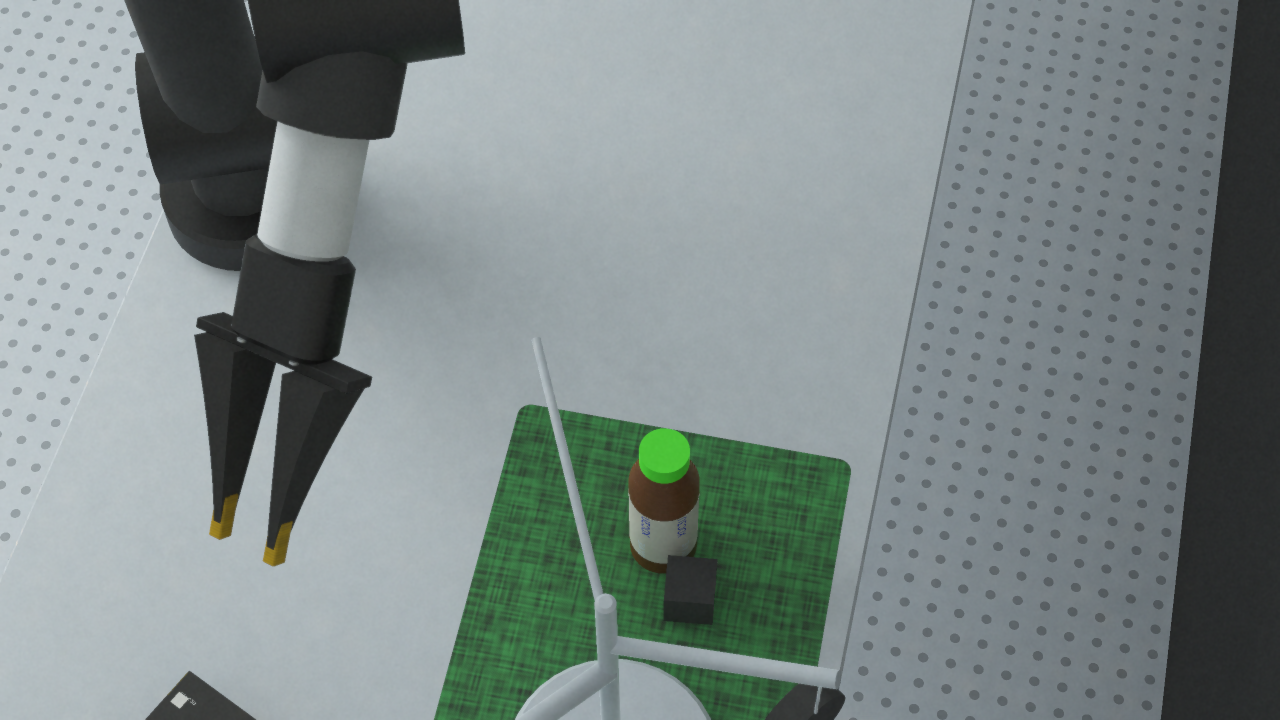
Query: Let me know the depth of pixel column 646, row 529. Use meters. Tell me briefly.
Result: Pixel column 646, row 529 is at a depth of 1.23 m.
Query: Pixel column 1201, row 38 and the bottle at pixel column 663, row 500: which one is nearer to the camera? Use a full sentence.
Result: Comparing pixel column 1201, row 38 and the bottle at pixel column 663, row 500, the smaller distance from the camera belongs to the bottle at pixel column 663, row 500.
Query: Depth reading at pixel column 669, row 520? Use meters. Tell me briefly.
Result: The depth of pixel column 669, row 520 is 1.22 m.
